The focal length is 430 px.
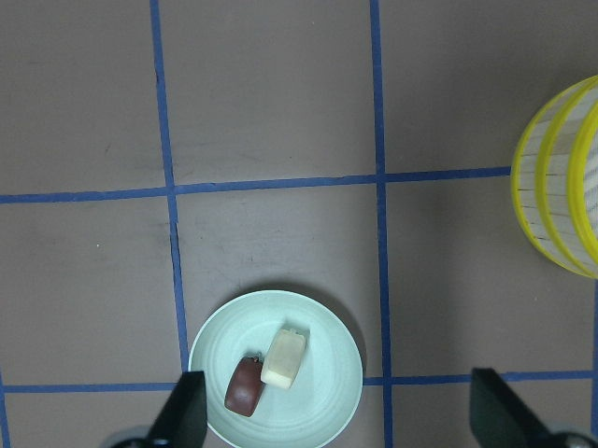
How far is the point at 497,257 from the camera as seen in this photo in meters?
0.490

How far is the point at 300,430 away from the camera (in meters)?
0.516

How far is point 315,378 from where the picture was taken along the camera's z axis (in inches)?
20.25

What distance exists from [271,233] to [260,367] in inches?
6.02

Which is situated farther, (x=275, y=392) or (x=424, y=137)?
(x=275, y=392)

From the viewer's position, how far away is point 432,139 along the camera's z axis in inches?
18.85

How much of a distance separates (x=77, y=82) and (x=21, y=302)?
0.274 m

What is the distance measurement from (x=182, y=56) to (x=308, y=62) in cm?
14.1

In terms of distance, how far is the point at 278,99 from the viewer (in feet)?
1.586

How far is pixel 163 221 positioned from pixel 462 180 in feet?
1.130

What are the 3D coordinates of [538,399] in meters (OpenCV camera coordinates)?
(0.277, 0.204, 0.505)

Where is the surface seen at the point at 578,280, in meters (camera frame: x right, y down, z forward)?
(0.312, 0.062, 0.487)

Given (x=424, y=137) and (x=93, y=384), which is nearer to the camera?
(x=424, y=137)

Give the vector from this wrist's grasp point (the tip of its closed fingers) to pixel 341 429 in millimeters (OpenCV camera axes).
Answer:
(33, 175, 334)

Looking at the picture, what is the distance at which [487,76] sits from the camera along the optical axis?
46.8 cm

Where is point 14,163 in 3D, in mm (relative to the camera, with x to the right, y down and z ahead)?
(-338, -73, 508)

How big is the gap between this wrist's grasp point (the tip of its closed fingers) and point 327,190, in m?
0.346

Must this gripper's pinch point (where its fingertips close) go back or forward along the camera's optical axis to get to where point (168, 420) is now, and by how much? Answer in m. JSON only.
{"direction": "back", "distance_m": 0.045}

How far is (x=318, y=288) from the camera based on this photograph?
506 mm

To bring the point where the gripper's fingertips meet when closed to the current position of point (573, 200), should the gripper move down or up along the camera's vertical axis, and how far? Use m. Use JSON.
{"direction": "up", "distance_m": 0.079}

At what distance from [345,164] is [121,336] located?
13.30 inches

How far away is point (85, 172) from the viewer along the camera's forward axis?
1.658ft

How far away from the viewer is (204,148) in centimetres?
49.5

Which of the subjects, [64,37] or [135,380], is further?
[135,380]

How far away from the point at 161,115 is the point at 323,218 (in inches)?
8.64
